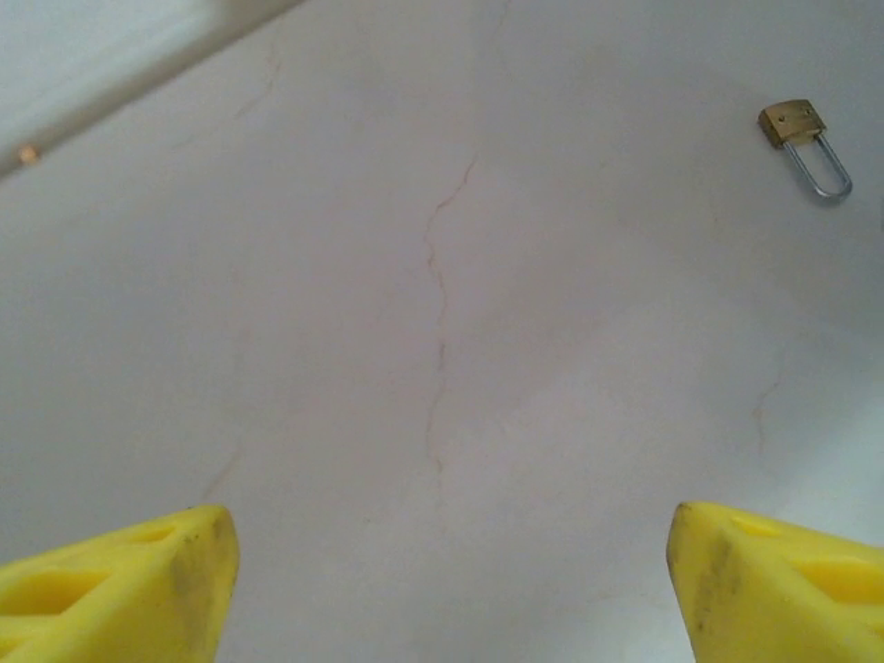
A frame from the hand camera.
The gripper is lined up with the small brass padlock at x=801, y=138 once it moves twenty-two centimetres right and three centimetres up.
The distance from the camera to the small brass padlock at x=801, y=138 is thirty-three centimetres.
